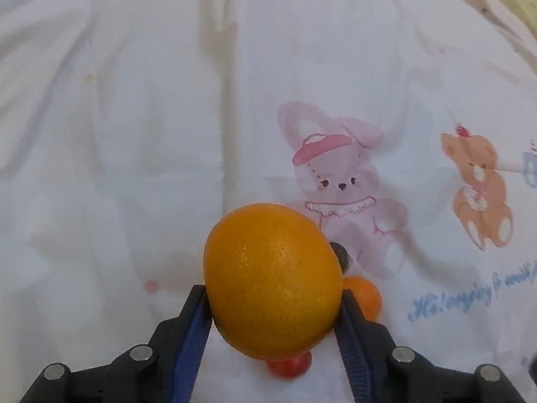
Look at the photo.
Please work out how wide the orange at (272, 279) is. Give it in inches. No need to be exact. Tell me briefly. Edge to edge, the orange at (272, 279) spans 2 inches.
